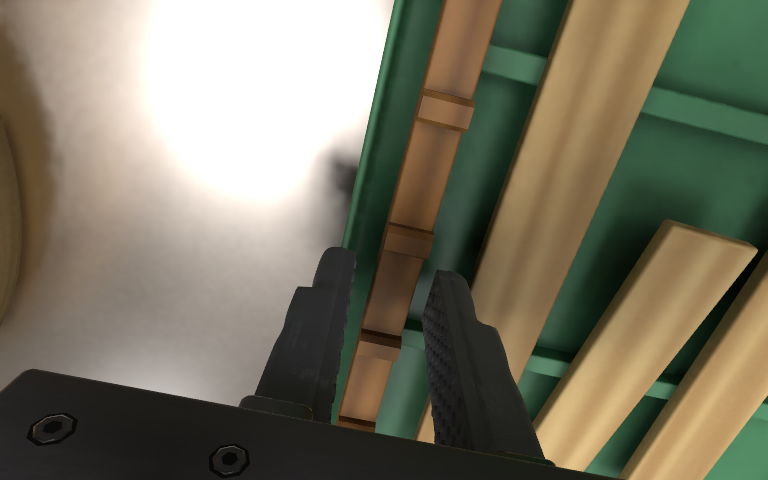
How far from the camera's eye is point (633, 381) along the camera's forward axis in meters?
0.166

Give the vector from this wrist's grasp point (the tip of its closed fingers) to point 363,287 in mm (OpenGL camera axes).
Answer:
(-10, -3, -18)

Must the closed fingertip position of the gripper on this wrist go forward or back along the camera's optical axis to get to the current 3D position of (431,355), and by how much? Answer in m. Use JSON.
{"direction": "back", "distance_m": 0.025}

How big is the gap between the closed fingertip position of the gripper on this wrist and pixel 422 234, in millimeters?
25

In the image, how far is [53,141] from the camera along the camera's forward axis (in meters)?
0.154

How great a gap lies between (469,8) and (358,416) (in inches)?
5.52

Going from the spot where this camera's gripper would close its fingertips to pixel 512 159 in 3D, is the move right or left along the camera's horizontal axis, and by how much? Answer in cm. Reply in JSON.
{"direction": "right", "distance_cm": 3.8}

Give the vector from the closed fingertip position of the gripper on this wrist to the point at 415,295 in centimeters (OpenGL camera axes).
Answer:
(1.0, -0.6, -1.9)

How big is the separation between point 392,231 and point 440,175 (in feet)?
0.071

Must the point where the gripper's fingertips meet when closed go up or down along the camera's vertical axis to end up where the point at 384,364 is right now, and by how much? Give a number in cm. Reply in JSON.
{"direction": "down", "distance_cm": 2.9}

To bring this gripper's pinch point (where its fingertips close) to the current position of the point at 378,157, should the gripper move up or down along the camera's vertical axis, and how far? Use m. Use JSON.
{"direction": "up", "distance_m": 0.043}

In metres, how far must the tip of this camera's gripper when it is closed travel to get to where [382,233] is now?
0.020

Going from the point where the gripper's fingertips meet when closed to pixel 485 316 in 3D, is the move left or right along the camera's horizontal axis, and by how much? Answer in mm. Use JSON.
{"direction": "right", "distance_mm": 33}

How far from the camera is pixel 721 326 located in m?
0.162

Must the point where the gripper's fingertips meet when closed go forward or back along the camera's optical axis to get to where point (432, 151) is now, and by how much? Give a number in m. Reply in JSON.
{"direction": "back", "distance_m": 0.023}

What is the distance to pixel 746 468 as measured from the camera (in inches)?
7.99

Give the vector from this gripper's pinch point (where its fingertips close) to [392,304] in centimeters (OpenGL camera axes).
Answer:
(0.1, -0.6, 0.3)

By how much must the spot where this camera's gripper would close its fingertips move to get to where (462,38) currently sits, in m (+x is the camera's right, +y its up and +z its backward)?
(0.018, 0.068, 0.035)

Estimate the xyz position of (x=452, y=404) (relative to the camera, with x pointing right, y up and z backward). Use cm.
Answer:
(1.5, -3.6, -9.9)
